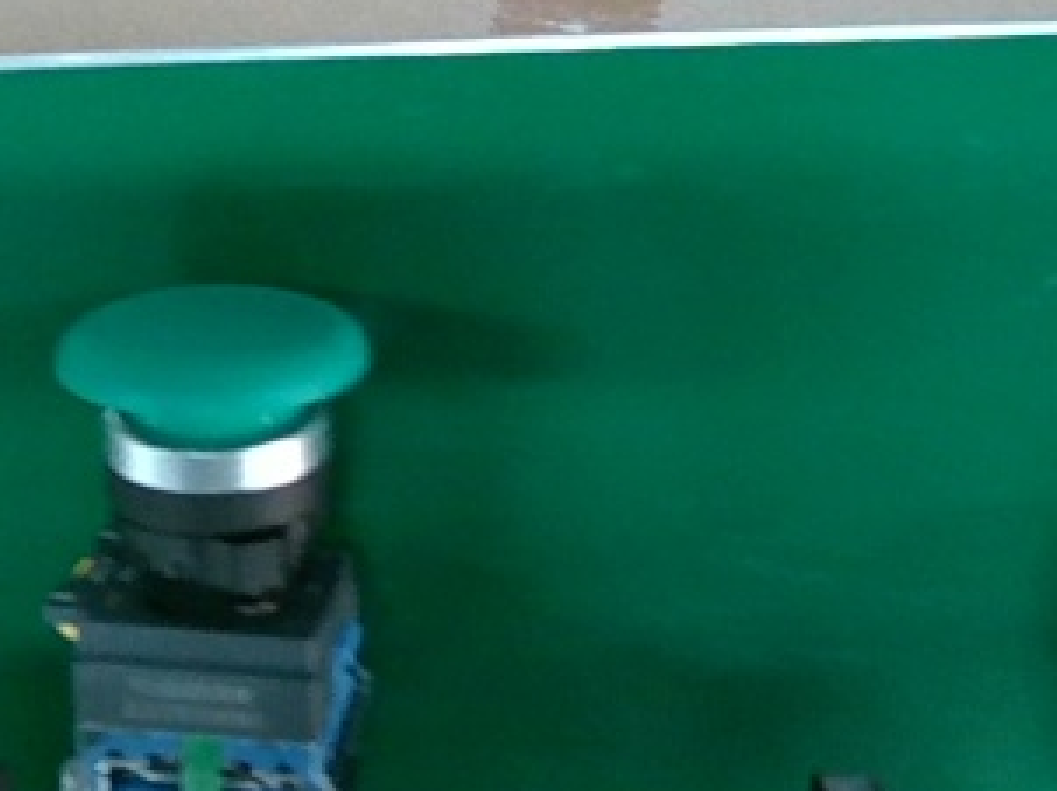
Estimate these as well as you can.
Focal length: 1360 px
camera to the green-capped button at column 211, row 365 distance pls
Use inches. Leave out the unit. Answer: 6.9
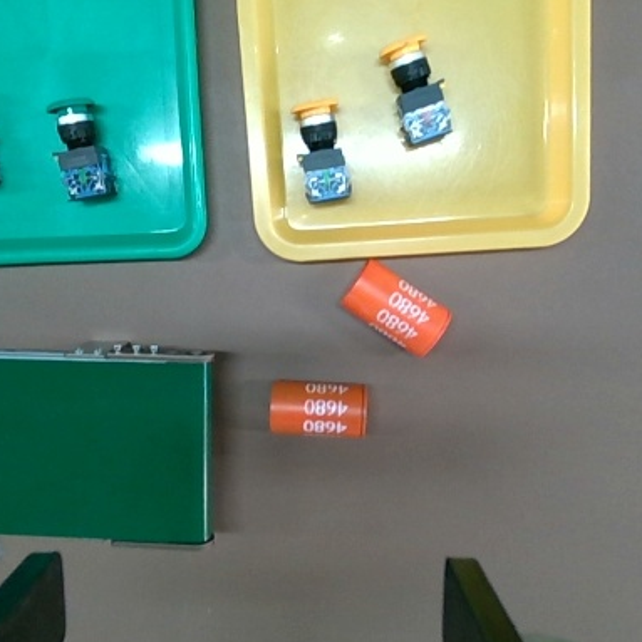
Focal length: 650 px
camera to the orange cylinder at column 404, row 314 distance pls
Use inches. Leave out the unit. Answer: 20.3
